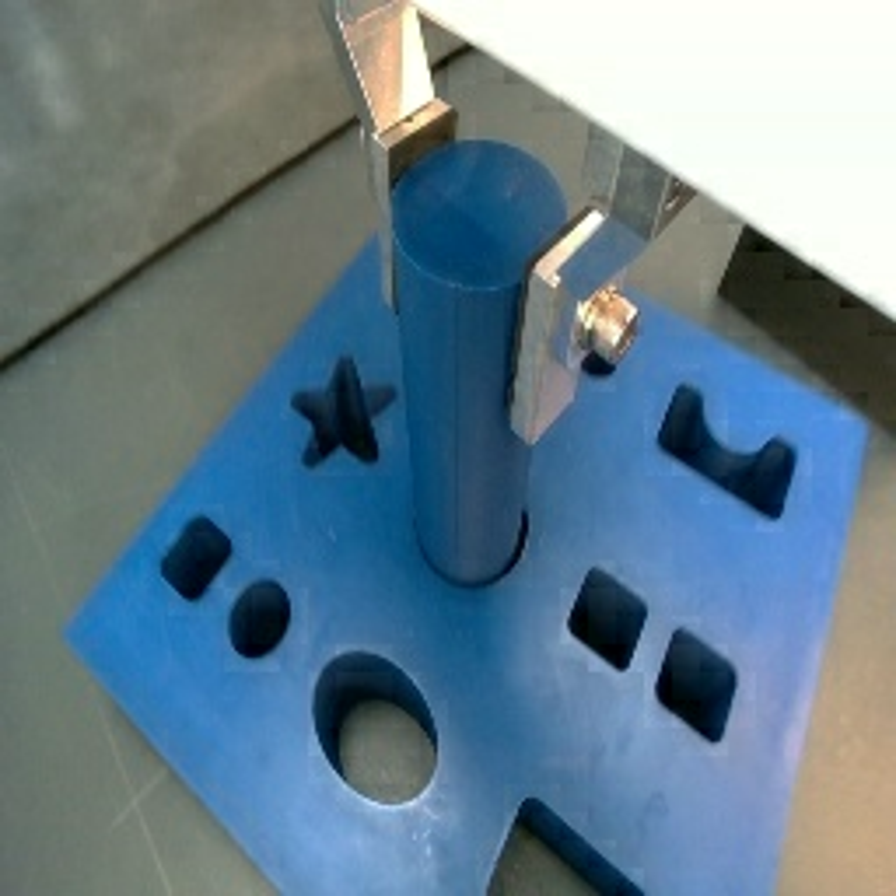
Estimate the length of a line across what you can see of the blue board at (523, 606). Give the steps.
Actual span ≈ 24.7 cm
Opposite edges: (143, 532), (816, 663)
Span in the image = √((816 - 143)² + (663 - 532)²) = 686 px
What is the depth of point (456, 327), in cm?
12.6
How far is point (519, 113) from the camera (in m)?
0.41
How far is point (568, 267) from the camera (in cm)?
11.2
